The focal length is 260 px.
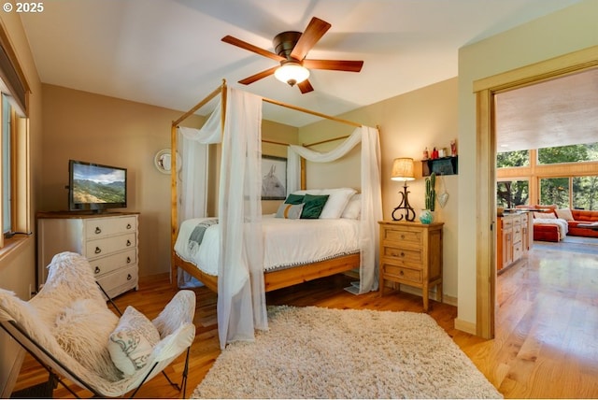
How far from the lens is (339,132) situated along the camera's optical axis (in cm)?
417

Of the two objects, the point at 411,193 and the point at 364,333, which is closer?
the point at 364,333

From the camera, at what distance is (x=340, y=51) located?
7.87ft

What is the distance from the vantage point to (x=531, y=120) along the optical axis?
4312mm

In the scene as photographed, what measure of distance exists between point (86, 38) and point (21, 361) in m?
2.47

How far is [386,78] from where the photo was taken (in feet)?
9.66

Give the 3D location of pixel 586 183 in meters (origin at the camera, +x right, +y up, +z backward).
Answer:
(9.40, 0.53, -8.66)

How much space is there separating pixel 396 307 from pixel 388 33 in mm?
2571

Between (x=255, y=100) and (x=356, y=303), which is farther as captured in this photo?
(x=356, y=303)

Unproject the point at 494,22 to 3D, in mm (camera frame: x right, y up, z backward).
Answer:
(1472, 1331, -1991)

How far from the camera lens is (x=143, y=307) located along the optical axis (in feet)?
9.06

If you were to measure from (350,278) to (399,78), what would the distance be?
2.64m

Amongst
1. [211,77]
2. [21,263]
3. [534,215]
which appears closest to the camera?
[21,263]

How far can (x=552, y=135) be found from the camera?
5473mm

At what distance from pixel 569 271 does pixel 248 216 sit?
16.9ft

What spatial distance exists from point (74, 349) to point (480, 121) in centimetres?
298

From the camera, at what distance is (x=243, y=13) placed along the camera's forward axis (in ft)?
6.16

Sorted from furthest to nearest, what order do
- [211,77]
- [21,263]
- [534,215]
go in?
[534,215], [211,77], [21,263]

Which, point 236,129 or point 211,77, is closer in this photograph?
point 236,129

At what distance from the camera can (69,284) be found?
1397 mm

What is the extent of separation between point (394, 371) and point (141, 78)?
11.8ft

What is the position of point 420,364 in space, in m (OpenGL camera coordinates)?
(0.83, -1.12, -1.79)

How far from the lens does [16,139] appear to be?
210cm
